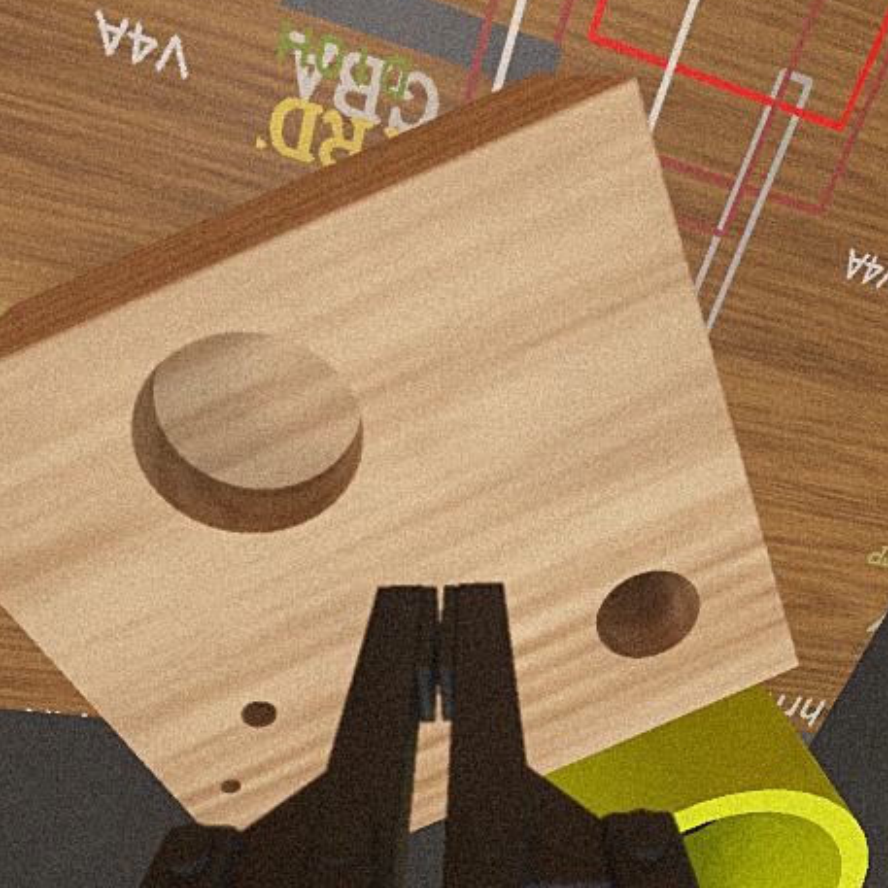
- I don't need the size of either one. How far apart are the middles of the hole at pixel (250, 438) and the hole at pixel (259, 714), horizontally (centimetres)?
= 5.9
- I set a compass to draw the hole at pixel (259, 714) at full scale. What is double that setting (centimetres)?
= 0.7
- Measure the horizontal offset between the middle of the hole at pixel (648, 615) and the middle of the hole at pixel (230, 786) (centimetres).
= 9.1
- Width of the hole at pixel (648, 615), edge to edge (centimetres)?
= 2.2
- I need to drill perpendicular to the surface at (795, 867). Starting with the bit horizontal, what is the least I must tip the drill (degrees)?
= 0
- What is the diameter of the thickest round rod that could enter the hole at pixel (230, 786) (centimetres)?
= 0.4
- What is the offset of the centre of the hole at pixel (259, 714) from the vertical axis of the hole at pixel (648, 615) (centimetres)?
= 7.8
